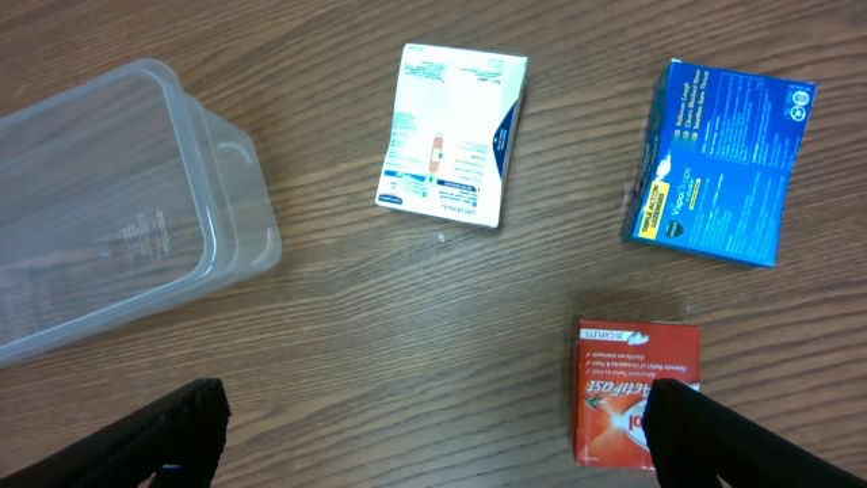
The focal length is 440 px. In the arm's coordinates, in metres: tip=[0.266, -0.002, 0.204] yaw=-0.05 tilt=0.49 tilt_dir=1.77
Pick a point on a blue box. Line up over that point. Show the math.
Blue box: at (726, 124)
Going straight down, the gripper lands at: (472, 304)
Error right in the picture ≈ 0.155 m
Error up in the picture ≈ 0.113 m
Picture right, in the arm's axes = (cos(yaw), sin(yaw)) = (cos(-0.05), sin(-0.05)) = (0.999, -0.050)
Picture up, in the arm's axes = (-sin(yaw), cos(yaw)) = (0.050, 0.999)
Move = error right * picture right + error up * picture up = 0.155 * (0.999, -0.050) + 0.113 * (0.050, 0.999) = (0.160, 0.105) m
Goal = tip + move = (0.266, -0.002) + (0.160, 0.105) = (0.426, 0.103) m
Distance to move = sqrt(0.160^2 + 0.105^2) = 0.191 m
Lined up before the move (within 0.02 m)? 0.191 >= 0.02, so no
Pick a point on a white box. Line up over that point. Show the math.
White box: at (458, 83)
Going straight down, the gripper lands at: (472, 304)
Error right in the picture ≈ -0.006 m
Error up in the picture ≈ 0.144 m
Picture right, in the arm's axes = (cos(yaw), sin(yaw)) = (cos(-0.05), sin(-0.05)) = (0.999, -0.050)
Picture up, in the arm's axes = (-sin(yaw), cos(yaw)) = (0.050, 0.999)
Move = error right * picture right + error up * picture up = -0.006 * (0.999, -0.050) + 0.144 * (0.050, 0.999) = (0.001, 0.144) m
Goal = tip + move = (0.266, -0.002) + (0.001, 0.144) = (0.267, 0.142) m
Distance to move = sqrt(0.001^2 + 0.144^2) = 0.144 m
Lined up before the move (within 0.02 m)? 0.144 >= 0.02, so no
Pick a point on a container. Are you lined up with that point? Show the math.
Container: at (140, 224)
Going straight down, the gripper lands at: (472, 304)
Error right in the picture ≈ -0.268 m
Error up in the picture ≈ 0.060 m
Picture right, in the arm's axes = (cos(yaw), sin(yaw)) = (cos(-0.05), sin(-0.05)) = (0.999, -0.050)
Picture up, in the arm's axes = (-sin(yaw), cos(yaw)) = (0.050, 0.999)
Move = error right * picture right + error up * picture up = -0.268 * (0.999, -0.050) + 0.060 * (0.050, 0.999) = (-0.265, 0.073) m
Goal = tip + move = (0.266, -0.002) + (-0.265, 0.073) = (0.001, 0.071) m
Distance to move = sqrt((-0.265)^2 + 0.073^2) = 0.275 m
Lined up (within 0.02 m)? 0.275 >= 0.02, so no
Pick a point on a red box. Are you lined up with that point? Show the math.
Red box: at (630, 353)
Going straight down, the gripper lands at: (472, 304)
Error right in the picture ≈ 0.096 m
Error up in the picture ≈ -0.024 m
Picture right, in the arm's axes = (cos(yaw), sin(yaw)) = (cos(-0.05), sin(-0.05)) = (0.999, -0.050)
Picture up, in the arm's axes = (-sin(yaw), cos(yaw)) = (0.050, 0.999)
Move = error right * picture right + error up * picture up = 0.096 * (0.999, -0.050) + (-0.024) * (0.050, 0.999) = (0.095, -0.029) m
Goal = tip + move = (0.266, -0.002) + (0.095, -0.029) = (0.361, -0.031) m
Distance to move = sqrt(0.095^2 + (-0.029)^2) = 0.099 m
Lined up (within 0.02 m)? 0.099 >= 0.02, so no
